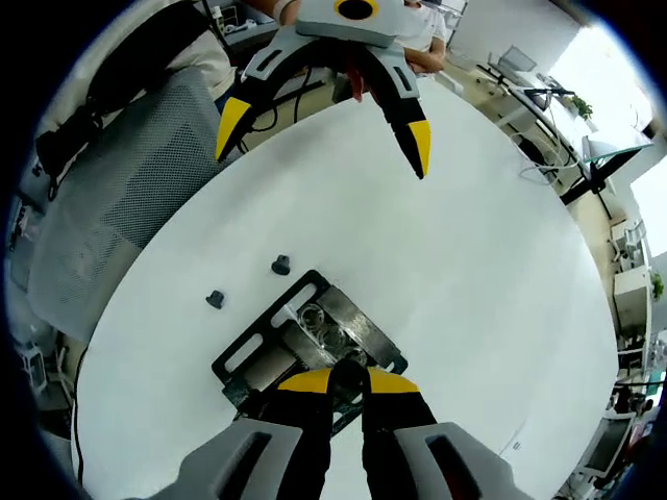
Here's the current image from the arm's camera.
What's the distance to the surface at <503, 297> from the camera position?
About 23.3 centimetres.
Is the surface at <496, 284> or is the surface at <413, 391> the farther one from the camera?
The surface at <496, 284>, by depth.
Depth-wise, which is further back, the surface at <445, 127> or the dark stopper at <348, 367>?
The surface at <445, 127>, I'd say.
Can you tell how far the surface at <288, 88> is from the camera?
Somewhere near 113.4 centimetres.
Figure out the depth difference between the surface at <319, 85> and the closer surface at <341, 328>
The surface at <319, 85> is 112.8 centimetres farther back.
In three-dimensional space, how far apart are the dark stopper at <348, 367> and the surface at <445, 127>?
I'd say 39.7 centimetres.
